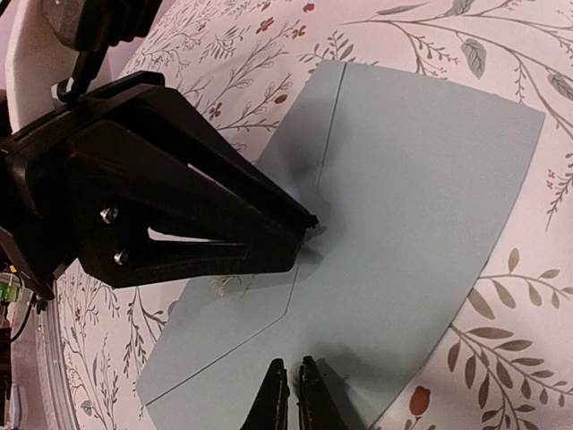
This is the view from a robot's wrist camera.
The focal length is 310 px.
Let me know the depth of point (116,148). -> 80 millimeters.
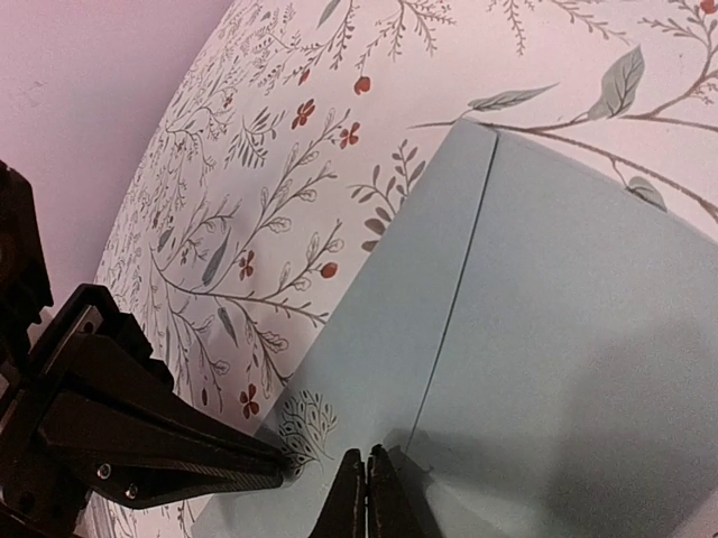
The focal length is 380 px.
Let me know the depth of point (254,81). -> 244 millimeters.
